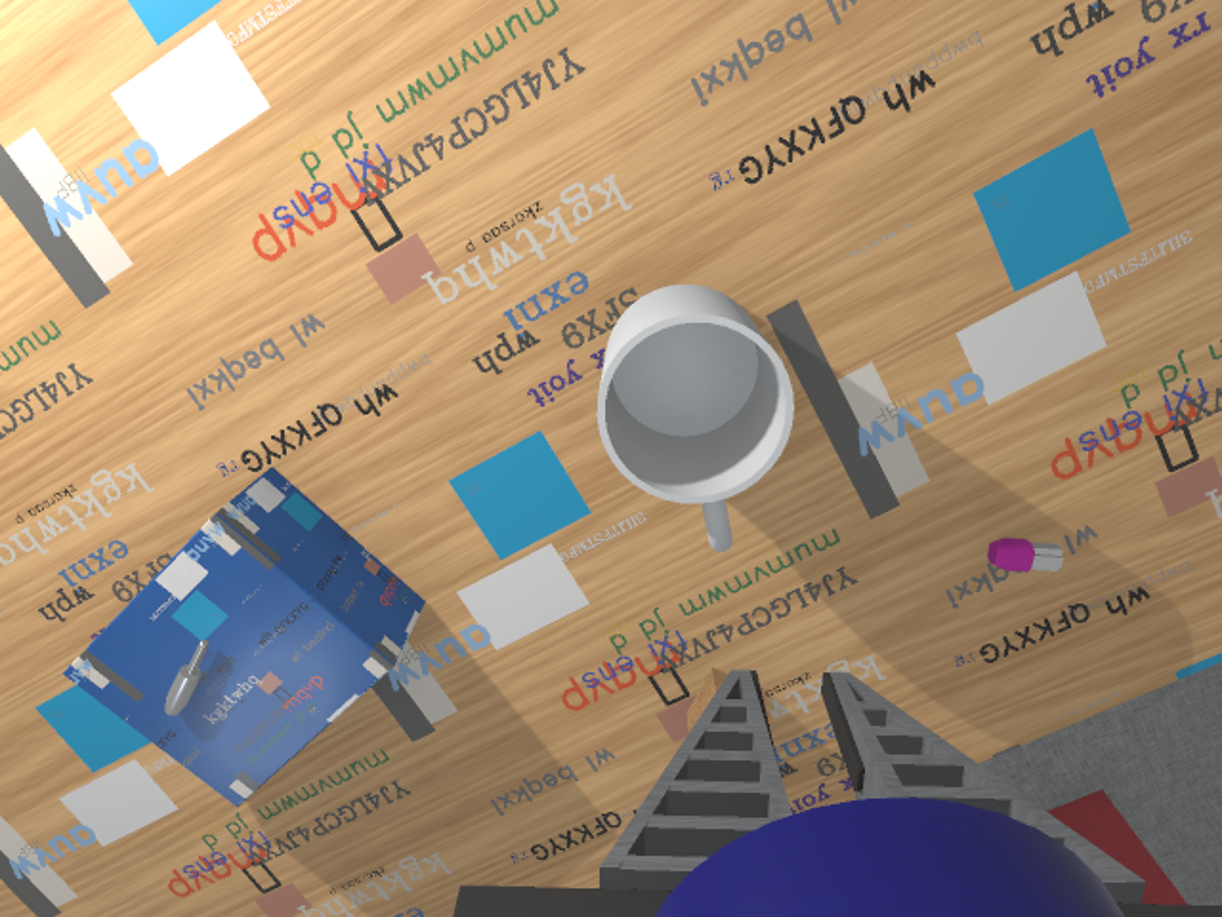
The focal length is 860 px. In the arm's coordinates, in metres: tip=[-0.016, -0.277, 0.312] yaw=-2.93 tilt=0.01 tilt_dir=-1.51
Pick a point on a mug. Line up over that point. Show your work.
Mug: pixel (694, 400)
Going straight down, the gripper lands at: (698, 373)
Offset right in the image ~ -0.002 m
Offset up in the image ~ -0.013 m
Image right, in the arm's axes = (cos(yaw), sin(yaw)) = (cos(-2.93), sin(-2.93)) = (-0.978, -0.210)
Image up, in the arm's axes = (-sin(yaw), cos(yaw)) = (0.210, -0.978)
Move = offset right * image right + offset up * image up = -0.002 * (-0.978, -0.210) + (-0.013) * (0.210, -0.978) = (-0.001, 0.013) m
Goal = tip + move = (-0.016, -0.277) + (-0.001, 0.013) = (-0.017, -0.264) m
Distance to move = sqrt((-0.001)**2 + 0.013**2) = 0.013 m
Lined up already (within 0.02 m)? 0.013 < 0.02, so yes
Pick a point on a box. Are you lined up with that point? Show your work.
Box: pixel (264, 633)
Going straight down, the gripper lands at: (698, 373)
Offset right in the image ~ -0.195 m
Offset up in the image ~ -0.108 m
Image right, in the arm's axes = (cos(yaw), sin(yaw)) = (cos(-2.93), sin(-2.93)) = (-0.978, -0.210)
Image up, in the arm's axes = (-sin(yaw), cos(yaw)) = (0.210, -0.978)
Move = offset right * image right + offset up * image up = -0.195 * (-0.978, -0.210) + (-0.108) * (0.210, -0.978) = (0.168, 0.147) m
Goal = tip + move = (-0.016, -0.277) + (0.168, 0.147) = (0.152, -0.130) m
Distance to move = sqrt(0.168**2 + 0.147**2) = 0.223 m
Lined up (within 0.02 m)? 0.223 >= 0.02, so no
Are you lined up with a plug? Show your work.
Plug: pixel (1024, 554)
Going straight down, the gripper lands at: (698, 373)
Offset right in the image ~ 0.161 m
Offset up in the image ~ -0.086 m
Image right, in the arm's axes = (cos(yaw), sin(yaw)) = (cos(-2.93), sin(-2.93)) = (-0.978, -0.210)
Image up, in the arm's axes = (-sin(yaw), cos(yaw)) = (0.210, -0.978)
Move = offset right * image right + offset up * image up = 0.161 * (-0.978, -0.210) + (-0.086) * (0.210, -0.978) = (-0.176, 0.050) m
Goal = tip + move = (-0.016, -0.277) + (-0.176, 0.050) = (-0.192, -0.227) m
Distance to move = sqrt((-0.176)**2 + 0.050**2) = 0.183 m
Lined up (within 0.02 m)? 0.183 >= 0.02, so no
